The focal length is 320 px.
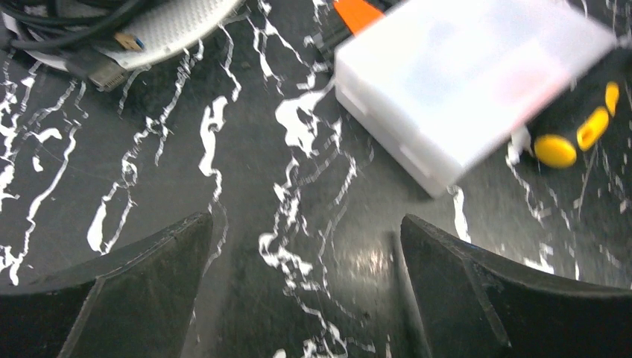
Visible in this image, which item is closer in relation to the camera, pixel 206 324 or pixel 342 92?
pixel 206 324

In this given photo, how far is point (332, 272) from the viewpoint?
0.16 meters

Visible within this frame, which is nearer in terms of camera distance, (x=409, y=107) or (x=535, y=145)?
(x=409, y=107)

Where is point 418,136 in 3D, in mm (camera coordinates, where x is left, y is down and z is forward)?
(-48, -20, 142)

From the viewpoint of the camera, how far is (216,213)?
0.18 m

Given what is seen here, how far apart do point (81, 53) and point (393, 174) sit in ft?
0.64

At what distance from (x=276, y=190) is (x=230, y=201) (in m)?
0.03

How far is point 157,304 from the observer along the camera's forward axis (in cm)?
9.8

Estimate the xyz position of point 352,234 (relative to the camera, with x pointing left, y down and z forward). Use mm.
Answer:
(-22, 27, 168)

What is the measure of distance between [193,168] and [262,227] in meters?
0.06

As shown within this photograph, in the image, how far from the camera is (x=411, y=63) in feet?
0.50

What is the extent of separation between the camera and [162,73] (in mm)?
215

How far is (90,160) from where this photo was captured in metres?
0.20

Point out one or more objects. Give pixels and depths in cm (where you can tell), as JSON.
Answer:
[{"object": "grey spool", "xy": [179, 19], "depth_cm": 22.2}, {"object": "small clear plastic box", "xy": [462, 74]}]

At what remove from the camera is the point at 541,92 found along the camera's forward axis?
0.465 feet

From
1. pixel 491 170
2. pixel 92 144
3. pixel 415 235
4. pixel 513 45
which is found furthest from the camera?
pixel 92 144

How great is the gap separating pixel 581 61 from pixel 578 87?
0.02 metres

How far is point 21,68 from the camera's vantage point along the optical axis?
0.23 m
